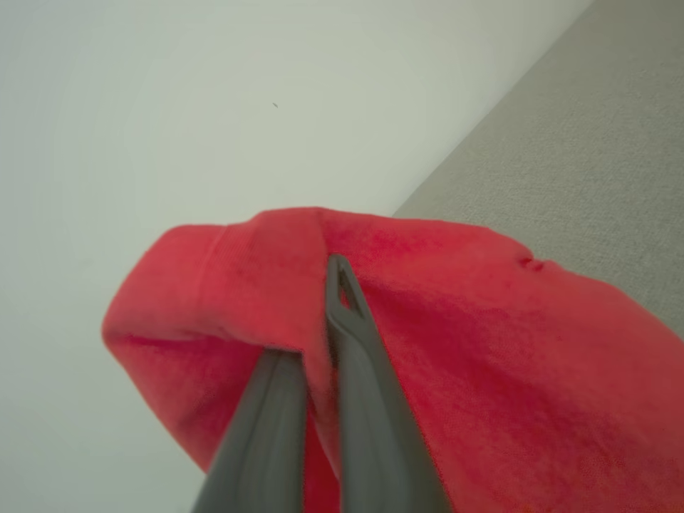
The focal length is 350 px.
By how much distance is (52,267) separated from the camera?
16.51 inches

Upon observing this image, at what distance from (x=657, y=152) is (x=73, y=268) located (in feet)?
2.00

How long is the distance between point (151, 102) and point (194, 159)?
0.283ft

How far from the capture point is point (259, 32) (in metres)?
0.46

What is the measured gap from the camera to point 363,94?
21.35 inches

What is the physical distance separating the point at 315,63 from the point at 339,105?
0.07m

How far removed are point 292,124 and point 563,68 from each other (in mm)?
336

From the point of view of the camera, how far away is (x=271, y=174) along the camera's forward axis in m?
0.52

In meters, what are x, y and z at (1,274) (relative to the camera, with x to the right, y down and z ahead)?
(-0.427, 0.023, 0.395)

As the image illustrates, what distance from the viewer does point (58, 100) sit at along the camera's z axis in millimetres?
367

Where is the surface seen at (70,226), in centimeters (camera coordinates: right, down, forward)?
(-34.9, -3.9, 41.8)

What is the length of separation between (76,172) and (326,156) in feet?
1.12

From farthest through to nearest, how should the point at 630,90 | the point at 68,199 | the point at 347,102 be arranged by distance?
1. the point at 347,102
2. the point at 68,199
3. the point at 630,90

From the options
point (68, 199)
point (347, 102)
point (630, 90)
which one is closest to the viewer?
point (630, 90)

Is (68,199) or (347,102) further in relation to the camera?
(347,102)

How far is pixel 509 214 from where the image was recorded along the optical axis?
318 mm

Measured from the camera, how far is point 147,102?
420 millimetres

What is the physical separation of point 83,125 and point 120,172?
67 millimetres

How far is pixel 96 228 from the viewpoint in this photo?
0.43 m

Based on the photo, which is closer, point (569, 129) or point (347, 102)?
point (569, 129)

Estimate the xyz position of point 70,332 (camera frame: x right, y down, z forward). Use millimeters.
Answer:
(-375, 106, 450)

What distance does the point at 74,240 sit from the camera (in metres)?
0.42
